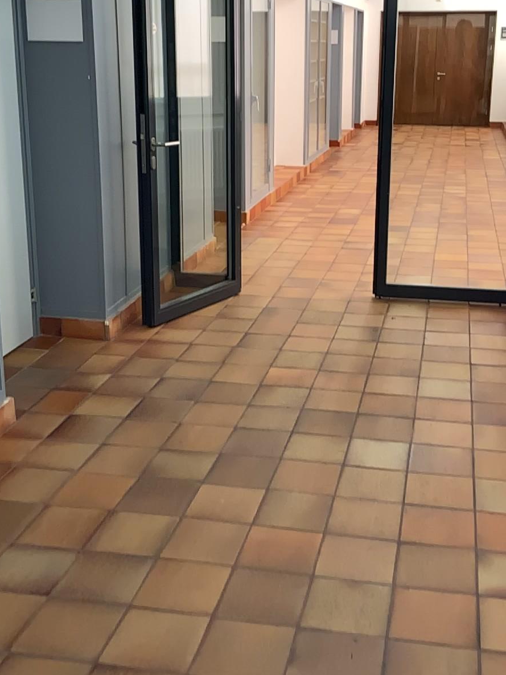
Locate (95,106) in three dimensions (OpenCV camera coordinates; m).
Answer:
(-0.83, -1.22, 4.76)

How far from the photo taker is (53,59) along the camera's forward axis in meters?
4.64

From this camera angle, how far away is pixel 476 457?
11.9 ft

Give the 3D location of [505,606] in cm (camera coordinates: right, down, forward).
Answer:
(74, 78, 270)

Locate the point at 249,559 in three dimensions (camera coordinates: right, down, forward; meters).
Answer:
(-0.01, 0.70, 2.95)

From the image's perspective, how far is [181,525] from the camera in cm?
316

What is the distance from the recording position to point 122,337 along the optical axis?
503cm

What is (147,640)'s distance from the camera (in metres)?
2.58

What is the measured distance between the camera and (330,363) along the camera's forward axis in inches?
183

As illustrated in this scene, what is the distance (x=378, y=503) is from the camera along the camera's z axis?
329cm

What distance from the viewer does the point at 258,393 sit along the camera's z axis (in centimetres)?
430

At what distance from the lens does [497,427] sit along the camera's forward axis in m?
3.89

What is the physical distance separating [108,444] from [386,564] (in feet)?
4.43
